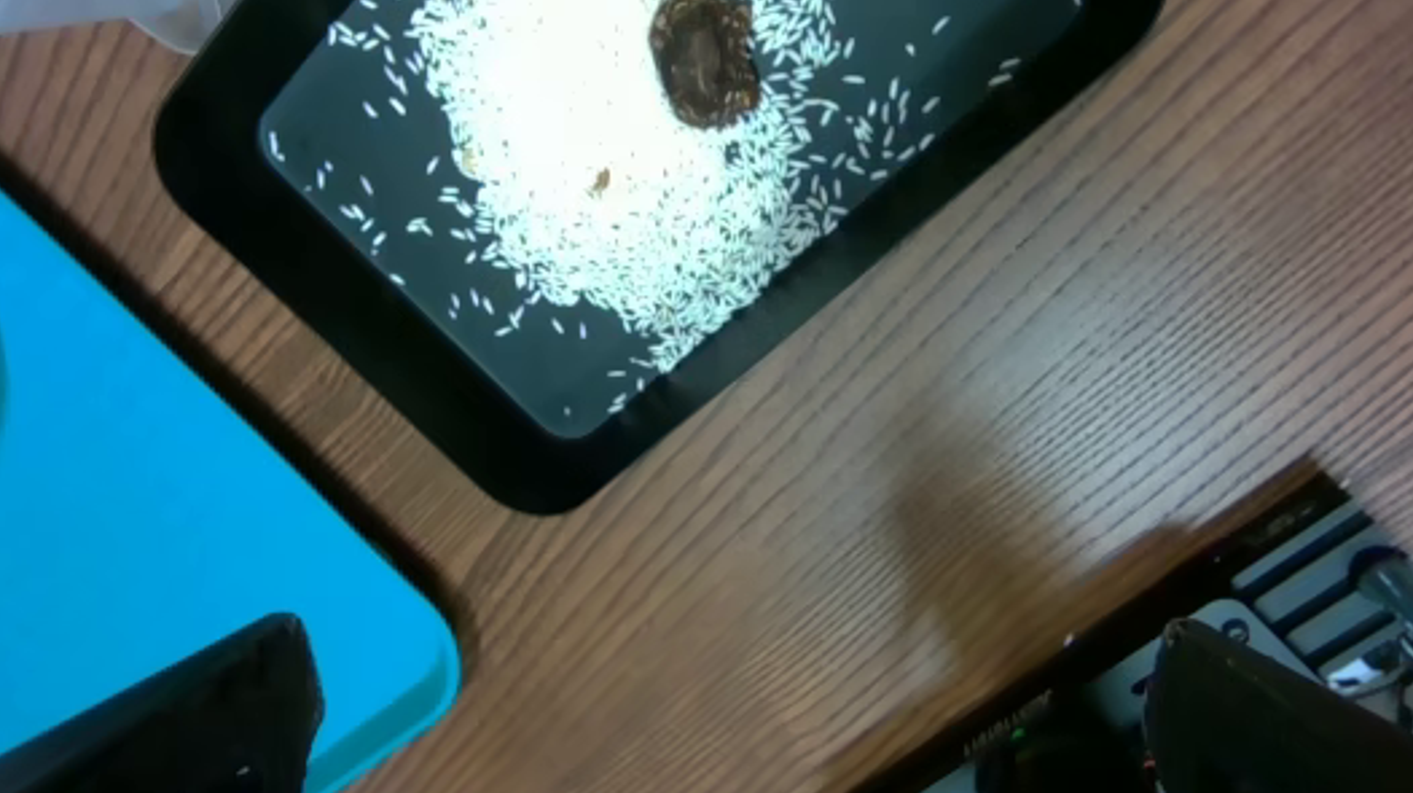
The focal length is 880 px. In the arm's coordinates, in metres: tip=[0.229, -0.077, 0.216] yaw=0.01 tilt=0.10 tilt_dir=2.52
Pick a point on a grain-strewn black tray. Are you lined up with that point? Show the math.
Grain-strewn black tray: pixel (267, 119)
Where the gripper would land: (784, 213)
Offset right in the picture ~ -0.185 m
Offset up in the picture ~ 0.030 m
Picture right, in the arm's axes = (cos(yaw), sin(yaw)) = (cos(0.01), sin(0.01)) = (1.000, 0.010)
Picture up, in the arm's axes = (-sin(yaw), cos(yaw)) = (-0.010, 1.000)
Move = offset right * picture right + offset up * picture up = -0.185 * (1.000, 0.010) + 0.030 * (-0.010, 1.000) = (-0.185, 0.028) m
New position = tip + move = (0.229, -0.077) + (-0.185, 0.028) = (0.044, -0.049) m
Length of the move = sqrt((-0.185)**2 + 0.028**2) = 0.187 m
Lined up (within 0.02 m)? 0.187 >= 0.02, so no
